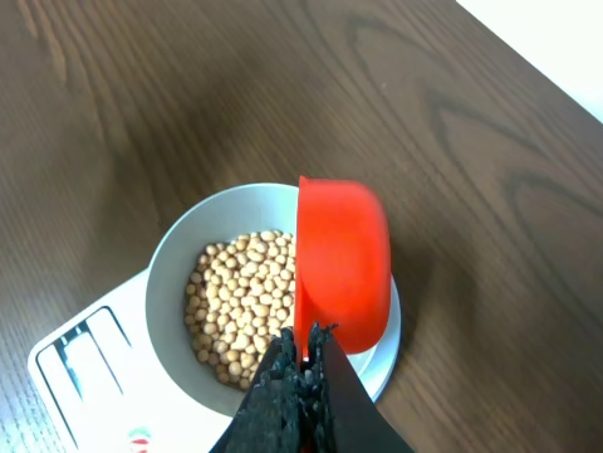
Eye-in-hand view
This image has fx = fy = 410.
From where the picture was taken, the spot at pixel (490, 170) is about 33.2 cm away.
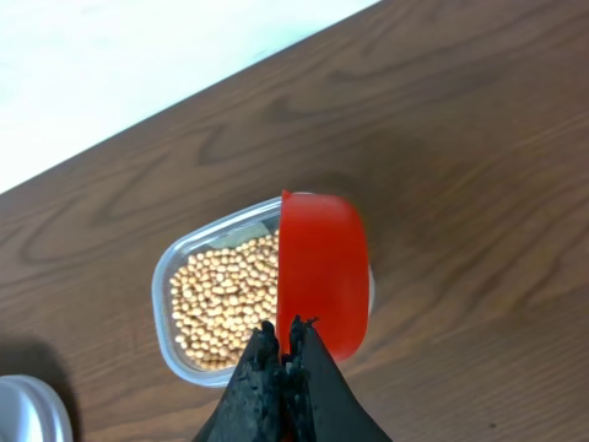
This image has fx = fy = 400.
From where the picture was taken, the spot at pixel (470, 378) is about 29.8 cm away.
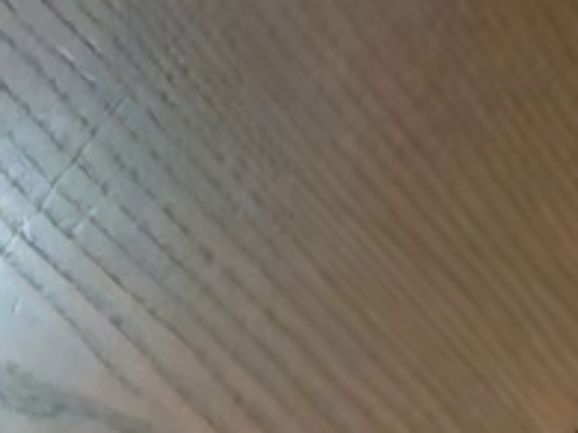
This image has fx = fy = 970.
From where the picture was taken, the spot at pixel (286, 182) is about 22.3 cm away.
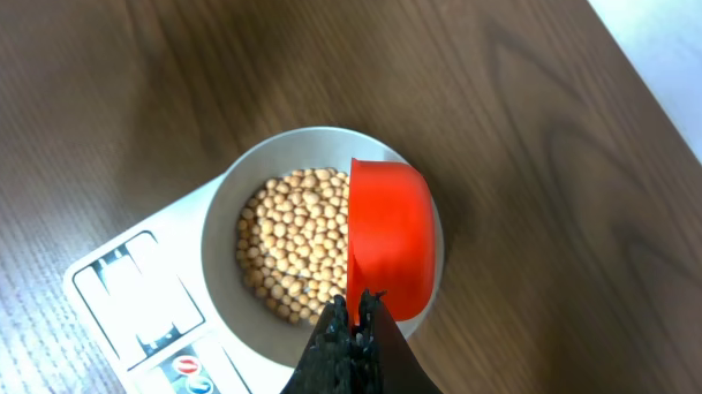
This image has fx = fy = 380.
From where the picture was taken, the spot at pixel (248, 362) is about 22.7 cm away.
